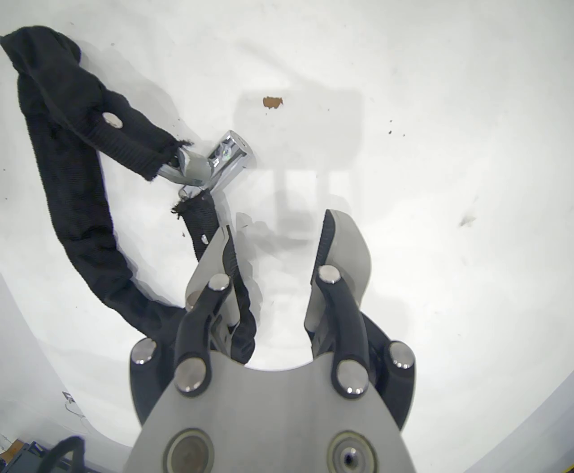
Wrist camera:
i need the depth for the point at (345,388)
(a) 2.6 cm
(b) 5.2 cm
b
i need the depth for the point at (436,82)
(a) 9.9 cm
(b) 15.8 cm
a
i need the depth for the point at (227,237)
(a) 11.1 cm
(b) 7.0 cm
(c) 17.8 cm
a
